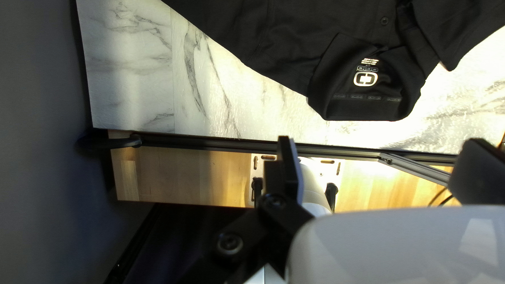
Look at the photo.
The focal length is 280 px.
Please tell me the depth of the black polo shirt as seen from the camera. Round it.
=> 48 cm
